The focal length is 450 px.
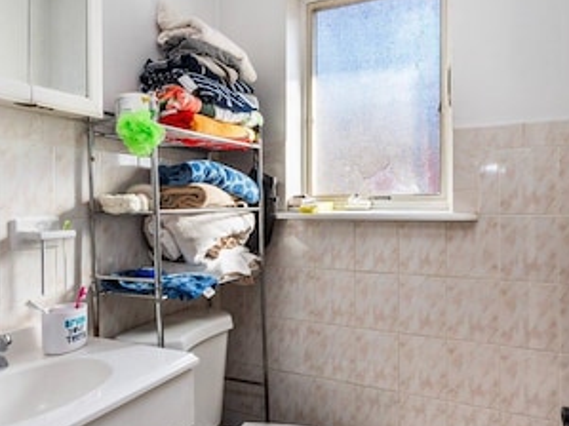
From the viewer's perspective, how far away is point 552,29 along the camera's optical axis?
1.36 m

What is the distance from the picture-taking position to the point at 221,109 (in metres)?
1.48

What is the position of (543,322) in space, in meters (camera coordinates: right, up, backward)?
(0.76, -0.32, -1.36)

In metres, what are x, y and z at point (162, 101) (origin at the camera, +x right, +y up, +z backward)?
(-0.37, 0.33, -1.35)

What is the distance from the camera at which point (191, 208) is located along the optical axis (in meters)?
1.35

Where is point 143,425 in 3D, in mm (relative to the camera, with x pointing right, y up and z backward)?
(-295, -440, -927)

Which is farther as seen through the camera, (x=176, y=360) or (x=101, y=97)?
(x=101, y=97)

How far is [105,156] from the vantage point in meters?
1.32

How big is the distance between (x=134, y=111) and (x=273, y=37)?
0.76m

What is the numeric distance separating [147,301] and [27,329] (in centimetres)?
42

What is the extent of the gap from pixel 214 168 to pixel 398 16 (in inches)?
35.9

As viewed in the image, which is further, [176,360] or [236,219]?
[236,219]

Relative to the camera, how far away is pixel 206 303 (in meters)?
1.72

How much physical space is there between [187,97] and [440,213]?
861mm

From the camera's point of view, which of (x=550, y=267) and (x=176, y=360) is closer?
(x=176, y=360)

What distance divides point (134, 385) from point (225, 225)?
0.61m

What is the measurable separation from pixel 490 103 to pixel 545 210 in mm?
368

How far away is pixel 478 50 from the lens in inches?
57.9

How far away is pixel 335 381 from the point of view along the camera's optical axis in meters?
1.62

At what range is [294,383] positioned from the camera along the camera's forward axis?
1688 mm

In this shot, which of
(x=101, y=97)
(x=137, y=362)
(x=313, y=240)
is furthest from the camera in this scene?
(x=313, y=240)

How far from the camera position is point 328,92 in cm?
181

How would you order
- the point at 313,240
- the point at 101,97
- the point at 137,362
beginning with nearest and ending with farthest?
the point at 137,362, the point at 101,97, the point at 313,240
